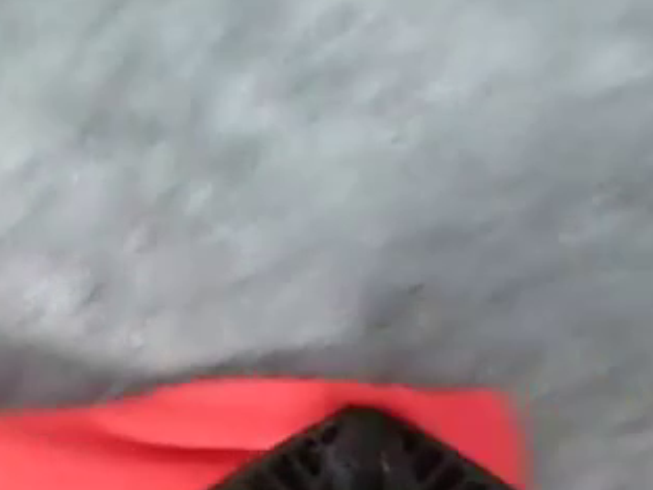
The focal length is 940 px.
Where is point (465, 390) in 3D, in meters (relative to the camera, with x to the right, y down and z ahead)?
(0.018, 0.019, 0.124)

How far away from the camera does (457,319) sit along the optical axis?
122 mm

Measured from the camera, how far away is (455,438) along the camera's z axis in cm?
12.4

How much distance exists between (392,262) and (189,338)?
28 mm

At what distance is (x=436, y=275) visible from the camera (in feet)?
0.397

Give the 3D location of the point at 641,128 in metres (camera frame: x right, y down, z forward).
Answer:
(0.039, -0.015, 0.115)

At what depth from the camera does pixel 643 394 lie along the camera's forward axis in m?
0.122

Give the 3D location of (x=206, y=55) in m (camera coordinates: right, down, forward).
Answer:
(-0.014, -0.023, 0.118)

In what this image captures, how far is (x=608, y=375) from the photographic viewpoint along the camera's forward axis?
0.122 m

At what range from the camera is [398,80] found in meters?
0.117

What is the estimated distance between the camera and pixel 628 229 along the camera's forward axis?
11.8 cm

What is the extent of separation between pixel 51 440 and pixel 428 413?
0.157 ft

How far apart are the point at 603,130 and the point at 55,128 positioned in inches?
2.65

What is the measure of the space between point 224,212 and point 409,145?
0.081 feet

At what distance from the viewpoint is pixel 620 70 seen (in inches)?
4.49

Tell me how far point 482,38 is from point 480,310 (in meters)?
0.034

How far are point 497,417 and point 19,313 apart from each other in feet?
0.206

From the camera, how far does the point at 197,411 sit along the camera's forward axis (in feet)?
0.410
